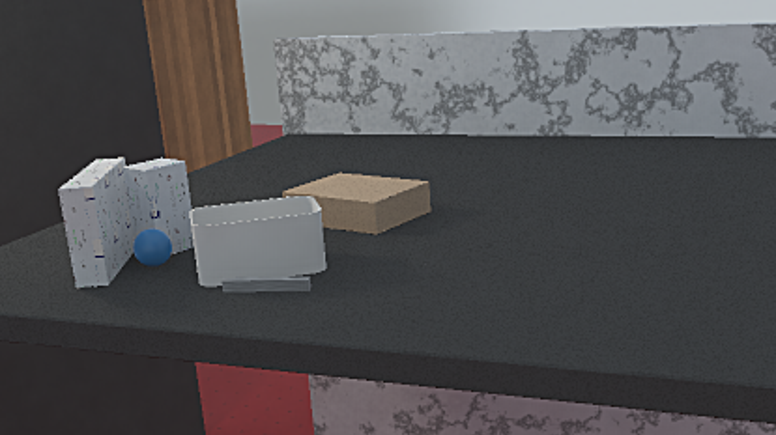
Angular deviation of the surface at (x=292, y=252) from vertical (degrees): 0 deg
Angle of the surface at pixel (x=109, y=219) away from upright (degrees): 0 deg
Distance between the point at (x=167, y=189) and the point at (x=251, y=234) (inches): 6.2 inches
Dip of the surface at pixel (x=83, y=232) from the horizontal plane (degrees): 90 deg
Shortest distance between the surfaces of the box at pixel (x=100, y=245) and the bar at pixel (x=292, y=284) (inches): 5.1 inches
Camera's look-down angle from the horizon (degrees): 15 deg
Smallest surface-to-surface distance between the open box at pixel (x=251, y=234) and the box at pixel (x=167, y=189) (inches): 2.5 inches
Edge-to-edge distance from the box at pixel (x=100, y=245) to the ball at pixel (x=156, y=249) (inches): 0.6 inches
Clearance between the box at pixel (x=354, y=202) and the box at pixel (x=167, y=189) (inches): 4.9 inches
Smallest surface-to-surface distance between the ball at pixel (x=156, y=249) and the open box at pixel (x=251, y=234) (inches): 1.3 inches
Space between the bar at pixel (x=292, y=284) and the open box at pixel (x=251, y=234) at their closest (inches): 0.5 inches
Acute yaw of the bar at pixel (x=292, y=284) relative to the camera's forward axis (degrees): 79 deg
